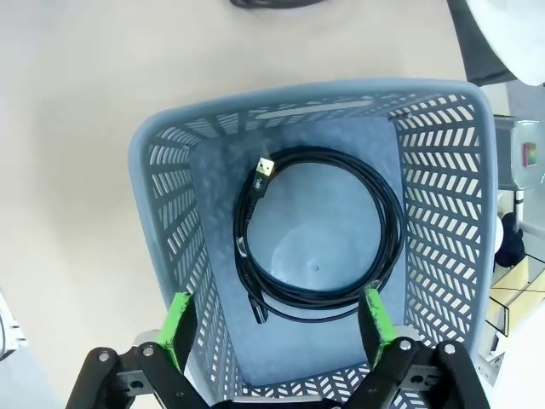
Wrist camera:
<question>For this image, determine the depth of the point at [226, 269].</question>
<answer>Approximately 28.9 cm.</answer>
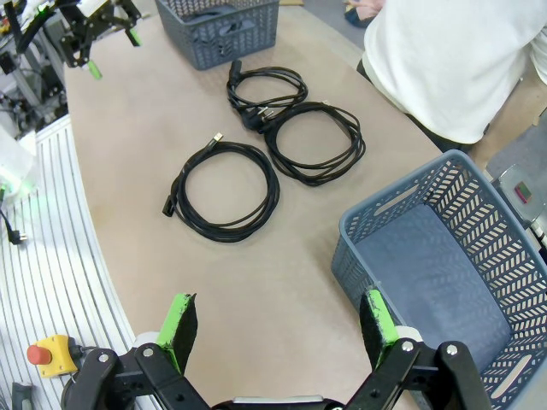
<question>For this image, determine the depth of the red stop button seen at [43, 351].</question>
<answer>Approximately 40.1 cm.</answer>
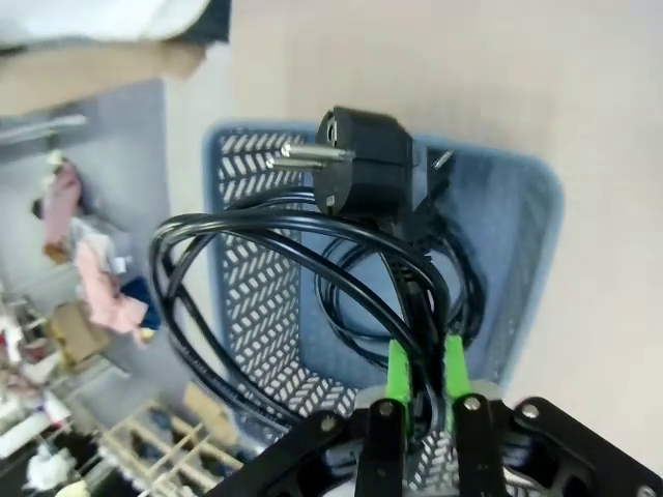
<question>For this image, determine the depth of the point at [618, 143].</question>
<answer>Approximately 22.3 cm.</answer>
